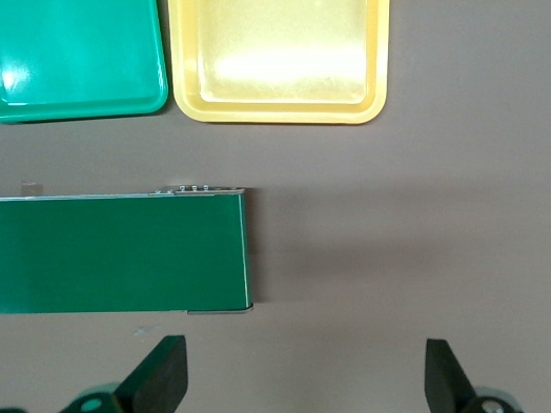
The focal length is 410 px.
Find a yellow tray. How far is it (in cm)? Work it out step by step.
Position in the image: (279, 27)
Edge pixels: (171, 35), (387, 35)
Apparent size = 387 - 171 = 216 px
Actual size ≈ 26.3 cm
Distance from the camera = focal length × actual size / apparent size = 410 × 26.3 / 216 = 49.9 cm
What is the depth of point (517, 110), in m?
0.536
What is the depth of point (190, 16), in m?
0.506
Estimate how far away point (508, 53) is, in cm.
52.2
